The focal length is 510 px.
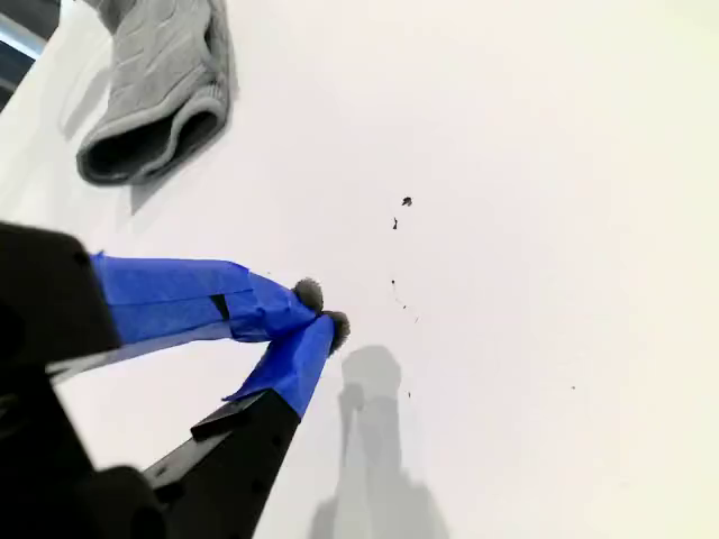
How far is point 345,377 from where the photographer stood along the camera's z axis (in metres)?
0.166

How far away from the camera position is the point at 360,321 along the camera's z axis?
17.0cm

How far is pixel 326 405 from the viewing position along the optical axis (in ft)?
0.548

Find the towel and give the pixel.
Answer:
(158, 79)

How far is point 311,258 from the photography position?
191 mm
